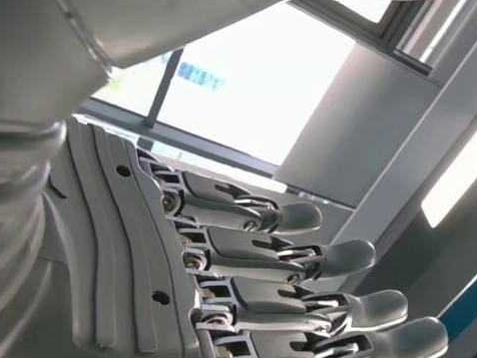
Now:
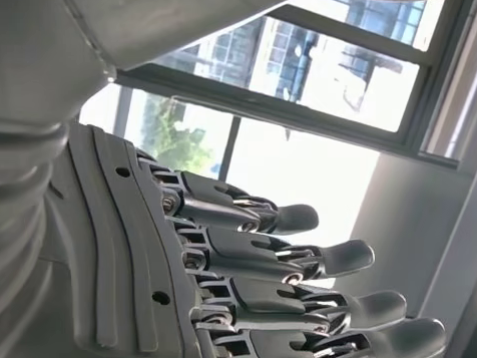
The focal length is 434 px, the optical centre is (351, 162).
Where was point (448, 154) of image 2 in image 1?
[423, 59]
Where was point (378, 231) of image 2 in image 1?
[337, 121]
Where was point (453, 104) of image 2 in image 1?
[441, 8]
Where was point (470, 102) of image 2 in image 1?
[459, 10]
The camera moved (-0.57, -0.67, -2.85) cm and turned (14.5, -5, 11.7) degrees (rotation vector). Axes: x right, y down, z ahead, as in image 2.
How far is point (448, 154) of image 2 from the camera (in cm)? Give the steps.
In image 1: (423, 59)
Lens distortion: small
With the camera's turn undone = (423, 59) rotated by (-14.5, 5, -11.7) degrees = (448, 153)
Shift in y = 153 − 154 = -1 px, too small to triangulate
Depth ≈ 302.2 cm
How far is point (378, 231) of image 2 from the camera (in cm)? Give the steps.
In image 1: (337, 121)
Lens distortion: small
With the camera's turn undone = (337, 121) rotated by (-14.5, 5, -11.7) degrees = (378, 231)
Shift in x = 378 − 378 = 0 px, too small to triangulate
Depth ≈ 297.4 cm
